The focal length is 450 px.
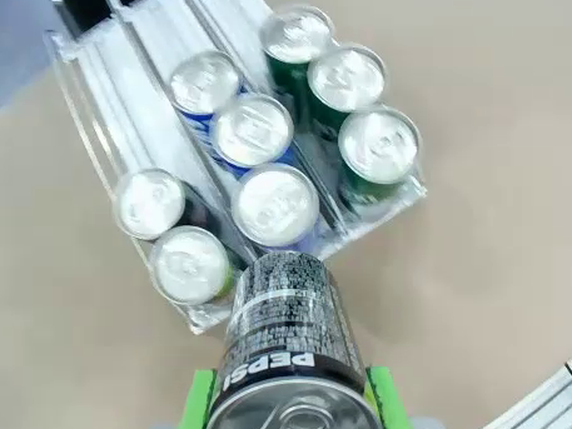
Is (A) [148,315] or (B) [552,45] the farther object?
(B) [552,45]

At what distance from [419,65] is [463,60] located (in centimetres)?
5.1

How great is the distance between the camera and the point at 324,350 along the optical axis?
4.66 inches

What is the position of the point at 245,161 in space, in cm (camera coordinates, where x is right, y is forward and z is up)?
(-2.5, 28.4, 3.3)

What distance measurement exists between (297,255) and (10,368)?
405 millimetres

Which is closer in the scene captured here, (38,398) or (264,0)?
(38,398)

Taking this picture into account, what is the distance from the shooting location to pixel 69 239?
437 millimetres

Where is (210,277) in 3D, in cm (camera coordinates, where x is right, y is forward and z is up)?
(-4.9, 28.9, -4.0)

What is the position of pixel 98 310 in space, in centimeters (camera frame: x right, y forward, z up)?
(-18.8, 41.7, -9.4)

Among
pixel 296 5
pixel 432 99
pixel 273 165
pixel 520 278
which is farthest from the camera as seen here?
pixel 296 5

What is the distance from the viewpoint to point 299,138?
0.42 metres

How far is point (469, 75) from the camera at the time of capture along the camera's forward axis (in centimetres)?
43.8

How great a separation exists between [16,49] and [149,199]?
1801 mm

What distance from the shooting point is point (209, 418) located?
107 millimetres

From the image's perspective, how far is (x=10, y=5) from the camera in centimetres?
166.7

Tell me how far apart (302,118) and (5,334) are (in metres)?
0.39

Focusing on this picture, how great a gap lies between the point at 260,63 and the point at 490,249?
29.5cm

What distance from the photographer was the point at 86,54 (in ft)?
1.58

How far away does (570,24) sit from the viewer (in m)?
0.45

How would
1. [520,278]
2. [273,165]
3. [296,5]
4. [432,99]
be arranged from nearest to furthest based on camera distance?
1. [273,165]
2. [520,278]
3. [432,99]
4. [296,5]

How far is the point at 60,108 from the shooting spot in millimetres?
473

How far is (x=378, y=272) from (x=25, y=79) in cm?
171.3

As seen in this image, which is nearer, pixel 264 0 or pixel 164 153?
pixel 164 153
